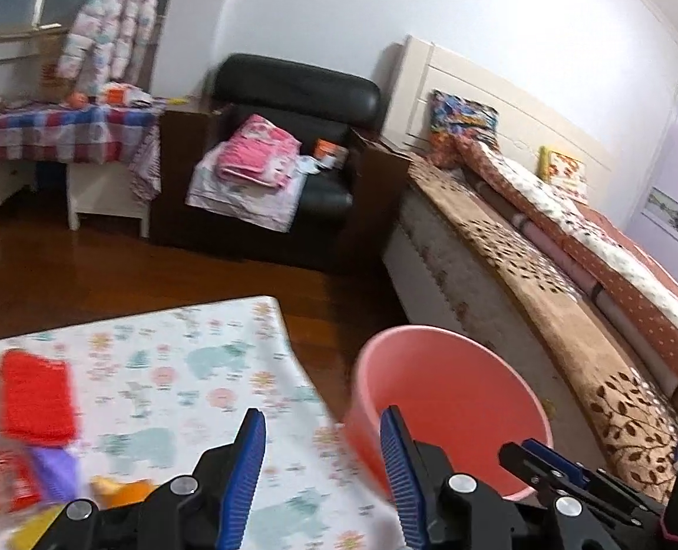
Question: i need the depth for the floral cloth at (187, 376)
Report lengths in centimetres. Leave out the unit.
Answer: 30.1

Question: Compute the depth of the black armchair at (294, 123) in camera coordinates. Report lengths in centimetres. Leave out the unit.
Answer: 155.8

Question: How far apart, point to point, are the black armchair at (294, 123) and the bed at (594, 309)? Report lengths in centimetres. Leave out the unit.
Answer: 139.6

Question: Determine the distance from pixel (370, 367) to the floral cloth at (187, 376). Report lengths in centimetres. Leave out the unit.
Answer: 17.8

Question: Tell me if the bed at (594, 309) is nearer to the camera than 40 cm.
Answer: No.

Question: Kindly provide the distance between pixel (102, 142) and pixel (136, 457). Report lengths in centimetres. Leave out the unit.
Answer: 128.6

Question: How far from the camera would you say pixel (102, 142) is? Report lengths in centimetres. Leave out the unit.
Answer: 107.1

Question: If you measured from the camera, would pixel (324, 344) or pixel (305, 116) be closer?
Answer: pixel (324, 344)

